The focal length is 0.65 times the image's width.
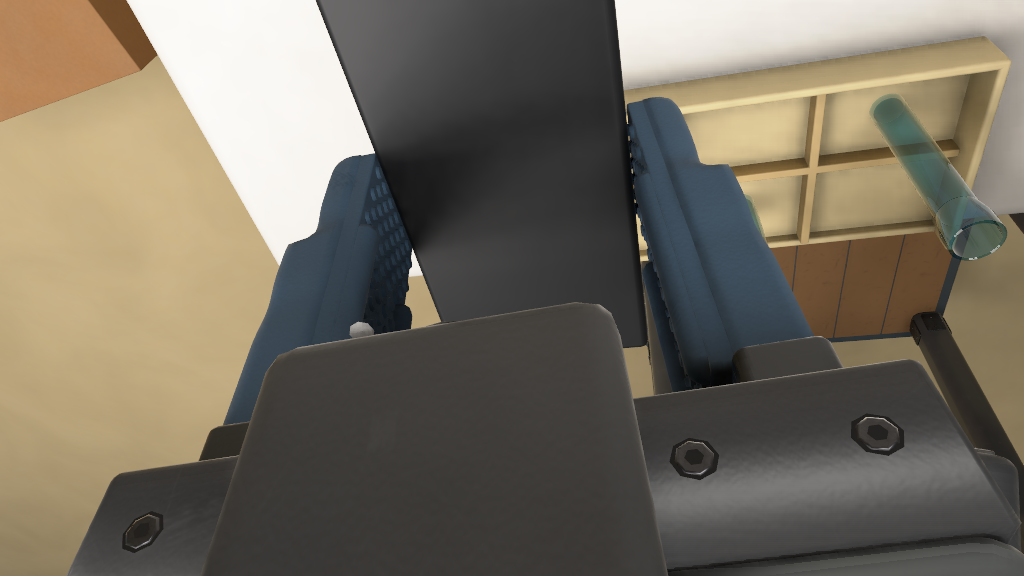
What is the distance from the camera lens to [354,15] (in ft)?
0.41

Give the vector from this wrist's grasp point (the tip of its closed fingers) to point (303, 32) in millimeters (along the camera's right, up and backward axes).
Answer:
(-114, 115, -212)

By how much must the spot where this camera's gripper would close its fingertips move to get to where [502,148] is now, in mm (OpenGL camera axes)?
(-2, 5, 13)

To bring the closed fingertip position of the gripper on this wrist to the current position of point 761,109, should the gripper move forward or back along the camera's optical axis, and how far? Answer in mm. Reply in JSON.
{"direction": "forward", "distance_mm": 218}

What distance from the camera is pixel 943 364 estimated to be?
47.72 inches

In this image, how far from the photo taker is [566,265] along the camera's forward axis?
6.47 inches

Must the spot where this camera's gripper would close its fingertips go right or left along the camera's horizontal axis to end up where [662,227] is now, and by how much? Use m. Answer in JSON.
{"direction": "right", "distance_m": 0.025}

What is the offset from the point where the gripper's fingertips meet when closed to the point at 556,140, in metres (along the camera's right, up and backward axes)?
(0.010, 0.006, 0.015)

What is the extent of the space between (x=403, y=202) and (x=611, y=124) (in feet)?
0.17

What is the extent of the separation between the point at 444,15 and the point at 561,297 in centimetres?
7.6

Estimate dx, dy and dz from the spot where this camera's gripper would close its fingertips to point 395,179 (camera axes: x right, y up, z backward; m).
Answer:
(-0.026, -0.001, 0.006)

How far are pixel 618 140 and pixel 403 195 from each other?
50mm

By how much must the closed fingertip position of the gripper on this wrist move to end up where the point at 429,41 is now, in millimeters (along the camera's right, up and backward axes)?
(-16, 22, 28)

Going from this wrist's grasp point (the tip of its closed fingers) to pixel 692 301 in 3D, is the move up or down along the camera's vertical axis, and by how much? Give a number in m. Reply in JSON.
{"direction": "down", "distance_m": 0.027}

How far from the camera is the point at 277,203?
17.75 inches

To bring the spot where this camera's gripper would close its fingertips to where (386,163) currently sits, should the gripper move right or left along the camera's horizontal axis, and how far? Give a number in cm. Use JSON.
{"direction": "left", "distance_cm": 2.8}

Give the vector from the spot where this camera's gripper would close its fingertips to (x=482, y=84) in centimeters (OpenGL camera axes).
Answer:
(-0.6, 1.5, 2.3)

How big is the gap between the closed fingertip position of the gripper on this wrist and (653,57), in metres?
0.24

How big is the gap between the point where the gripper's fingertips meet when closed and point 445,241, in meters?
0.02

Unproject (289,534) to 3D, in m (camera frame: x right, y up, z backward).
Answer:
(-0.015, -0.017, -0.046)
